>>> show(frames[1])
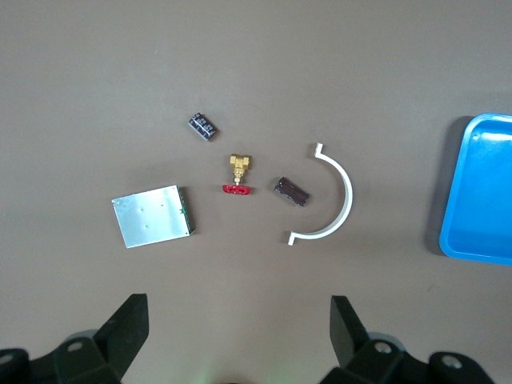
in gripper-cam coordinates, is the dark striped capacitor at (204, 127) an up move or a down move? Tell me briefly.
Looks like up.

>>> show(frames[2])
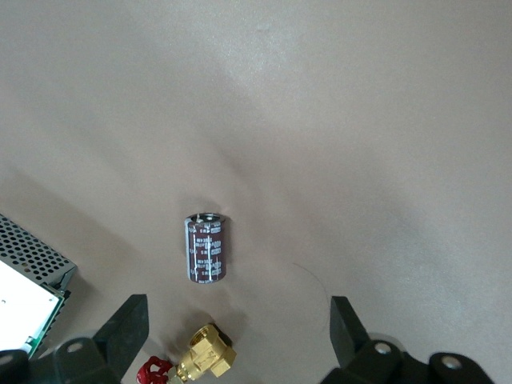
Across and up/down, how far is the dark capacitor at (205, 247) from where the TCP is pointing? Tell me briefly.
2.7cm left and 2.0cm up in the gripper's frame.

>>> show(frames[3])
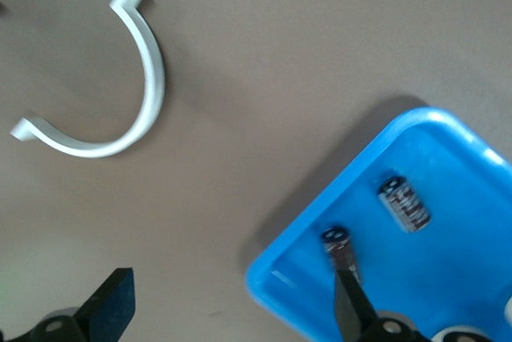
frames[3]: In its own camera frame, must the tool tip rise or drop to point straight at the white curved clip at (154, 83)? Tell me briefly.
Should be up.

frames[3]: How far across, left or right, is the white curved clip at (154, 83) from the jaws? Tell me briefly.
Something like 8.2cm left.

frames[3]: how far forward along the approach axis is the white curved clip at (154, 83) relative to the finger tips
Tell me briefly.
The white curved clip at (154, 83): 15.6cm.

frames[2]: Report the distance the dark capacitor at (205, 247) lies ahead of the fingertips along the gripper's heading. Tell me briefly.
5.9cm from the fingertips.

